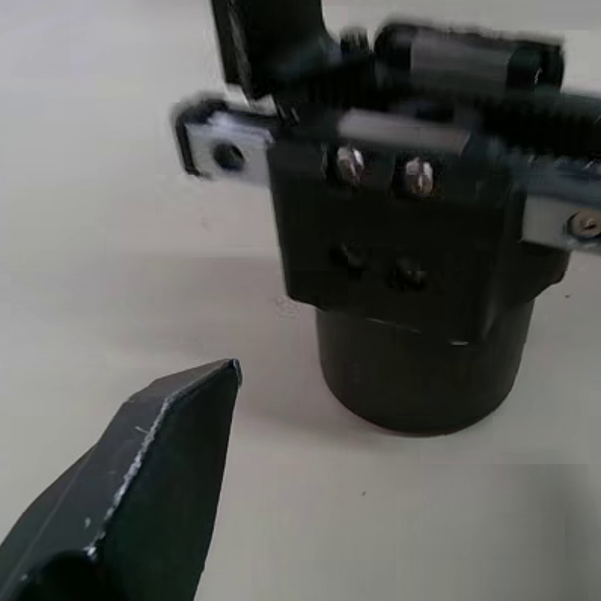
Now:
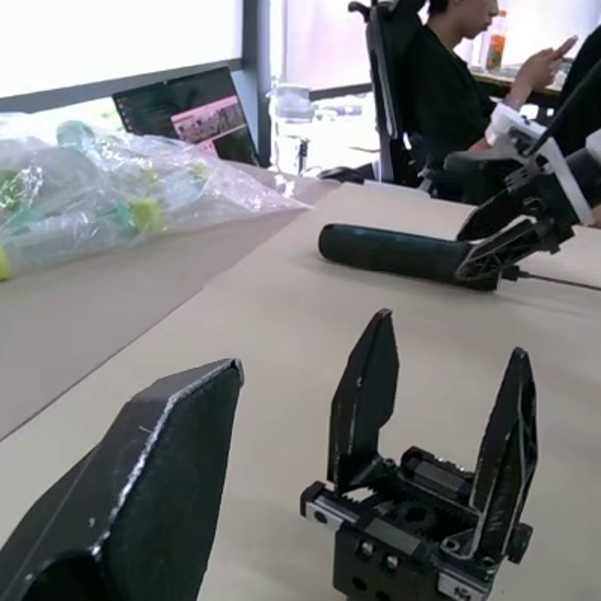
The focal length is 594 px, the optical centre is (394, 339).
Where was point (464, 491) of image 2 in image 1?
[522, 63]
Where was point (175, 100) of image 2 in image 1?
out of view
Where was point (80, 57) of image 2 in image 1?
out of view
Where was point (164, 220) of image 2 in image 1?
out of view
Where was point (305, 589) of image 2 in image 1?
[235, 357]
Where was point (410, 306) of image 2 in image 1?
hidden
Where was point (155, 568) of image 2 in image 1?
on the gripper
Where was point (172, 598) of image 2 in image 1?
on the gripper
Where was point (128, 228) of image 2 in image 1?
out of view
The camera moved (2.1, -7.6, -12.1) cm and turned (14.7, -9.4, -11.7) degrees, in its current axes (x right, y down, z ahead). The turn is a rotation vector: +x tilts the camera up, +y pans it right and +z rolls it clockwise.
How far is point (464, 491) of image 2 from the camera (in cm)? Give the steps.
Same point in image 1: (522, 63)
Lens distortion: small
With the camera's turn undone = (522, 63) rotated by (-14.7, 9.4, 11.7) degrees = (652, 261)
Parallax in y = 261 - 491 = -230 px
Pixels from centre = 261 - 339 = -78 px
Depth = (focal length · move down - pixels from centre · move ahead) / parallax = (594 · (-7.6) - (-78) · (-12.1)) / (-230) = (-4514.4 - 943.8) / (-230) = -5458.2 / (-230) = 23.7 cm
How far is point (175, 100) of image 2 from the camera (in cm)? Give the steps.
Same point in image 1: out of view, so can't triangulate
Estimated depth ≈ 91.0 cm
